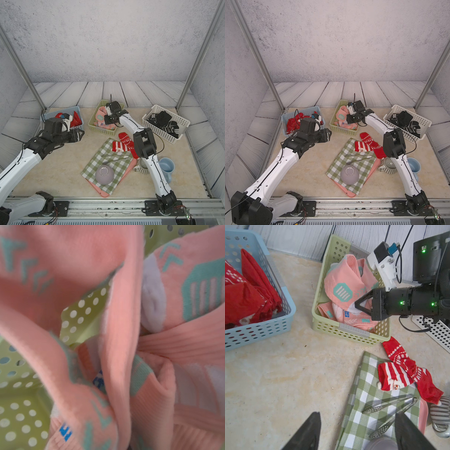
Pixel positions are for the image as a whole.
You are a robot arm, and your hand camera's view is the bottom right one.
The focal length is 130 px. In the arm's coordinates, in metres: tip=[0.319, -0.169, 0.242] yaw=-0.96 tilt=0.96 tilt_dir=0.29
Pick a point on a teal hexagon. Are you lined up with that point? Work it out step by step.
Teal hexagon: at (342, 292)
Where the gripper would land if lowered straight down: (313, 408)
Error right in the picture ≈ 0.027 m
Error up in the picture ≈ 0.248 m
Picture right, in the arm's axes = (cos(yaw), sin(yaw)) = (cos(-0.96), sin(-0.96)) = (0.574, -0.819)
Picture up, in the arm's axes = (-sin(yaw), cos(yaw)) = (0.819, 0.574)
Move = error right × picture right + error up × picture up = 0.027 × (0.574, -0.819) + 0.248 × (0.819, 0.574) = (0.219, 0.120) m
New position = tip + move = (0.319, -0.169) + (0.219, 0.120) = (0.538, -0.049) m
Length of the move = √(0.219² + 0.120²) = 0.250 m
Lined up (within 0.02 m)? 0.250 ≥ 0.02, so no
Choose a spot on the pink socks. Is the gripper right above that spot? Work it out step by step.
Pink socks: at (345, 273)
Where the gripper would land if lowered straight down: (313, 408)
Error right in the picture ≈ 0.022 m
Error up in the picture ≈ 0.270 m
Picture right, in the arm's axes = (cos(yaw), sin(yaw)) = (cos(-0.96), sin(-0.96)) = (0.574, -0.819)
Picture up, in the arm's axes = (-sin(yaw), cos(yaw)) = (0.819, 0.574)
Move = error right × picture right + error up × picture up = 0.022 × (0.574, -0.819) + 0.270 × (0.819, 0.574) = (0.234, 0.137) m
New position = tip + move = (0.319, -0.169) + (0.234, 0.137) = (0.553, -0.032) m
Length of the move = √(0.234² + 0.137²) = 0.271 m
Lined up (within 0.02 m)? 0.271 ≥ 0.02, so no
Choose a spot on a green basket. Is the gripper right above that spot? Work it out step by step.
Green basket: at (326, 327)
Where the gripper would land if lowered straight down: (313, 408)
Error right in the picture ≈ 0.002 m
Error up in the picture ≈ 0.168 m
Picture right, in the arm's axes = (cos(yaw), sin(yaw)) = (cos(-0.96), sin(-0.96)) = (0.574, -0.819)
Picture up, in the arm's axes = (-sin(yaw), cos(yaw)) = (0.819, 0.574)
Move = error right × picture right + error up × picture up = 0.002 × (0.574, -0.819) + 0.168 × (0.819, 0.574) = (0.139, 0.095) m
New position = tip + move = (0.319, -0.169) + (0.139, 0.095) = (0.458, -0.074) m
Length of the move = √(0.139² + 0.095²) = 0.168 m
Lined up (within 0.02 m)? 0.168 ≥ 0.02, so no
